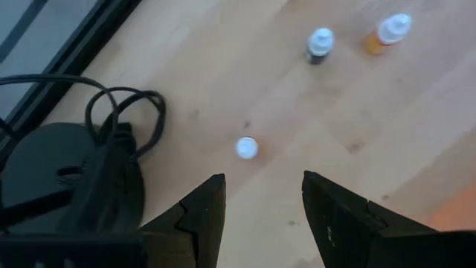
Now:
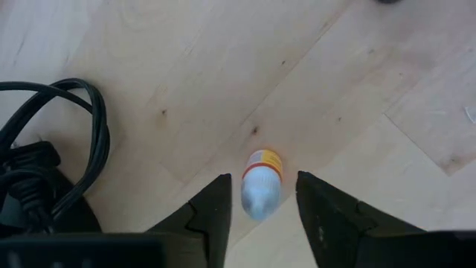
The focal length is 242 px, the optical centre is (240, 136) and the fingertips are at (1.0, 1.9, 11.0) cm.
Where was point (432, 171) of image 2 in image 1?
[342, 152]
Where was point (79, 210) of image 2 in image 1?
[136, 171]
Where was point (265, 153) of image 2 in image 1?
[250, 139]
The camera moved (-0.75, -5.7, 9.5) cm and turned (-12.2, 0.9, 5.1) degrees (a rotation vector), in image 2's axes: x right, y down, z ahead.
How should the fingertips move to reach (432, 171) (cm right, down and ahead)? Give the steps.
In image 1: (342, 152)
Lens distortion: small
Without the rotation = (342, 152) rotated by (12.2, -0.9, -5.1) degrees = (338, 91)
Shift in x = 338 - 432 = -94 px
Pixels from centre = 338 - 240 = 98 px
Depth = (focal length * move right - pixels from centre * move ahead) / shift = (242 * (-0.75) - 98 * 9.5) / (-94) = (-181.5 - 931) / (-94) = -1112.5 / (-94) = 11.8 cm
Right of the camera = (x - centre x) * depth / focal length = (432 - 240) * 11.8 / 242 = 9.4 cm
Down from the camera = (y - centre y) * depth / focal length = (171 - 136) * 11.8 / 242 = 1.7 cm
Offset = (right, down, depth) - fingertips = (9.4, 1.7, 11.8) - (1.0, 1.9, 11.0) = (8.4, -0.2, 0.8) cm
Is that point where the fingertips would close? no
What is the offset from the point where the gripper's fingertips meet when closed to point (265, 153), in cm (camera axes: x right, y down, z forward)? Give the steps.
In image 1: (250, 139)
Lens distortion: small
Without the rotation = (250, 139) rotated by (12.2, -0.9, -5.1) degrees = (244, 86)
Shift in y = 86 - 153 = -67 px
Pixels from centre = 86 - 136 = -50 px
Depth = (focal length * move down - pixels from centre * move ahead) / shift = (242 * (-5.7) - (-50) * 9.5) / (-67) = (-1379.4 - (-475)) / (-67) = -904.4 / (-67) = 13.5 cm
Right of the camera = (x - centre x) * depth / focal length = (265 - 240) * 13.5 / 242 = 1.4 cm
Down from the camera = (y - centre y) * depth / focal length = (153 - 136) * 13.5 / 242 = 0.9 cm
Offset = (right, down, depth) - fingertips = (1.4, 0.9, 13.5) - (1.0, 1.9, 11.0) = (0.4, -1.0, 2.5) cm
Is that point where the fingertips would close? no
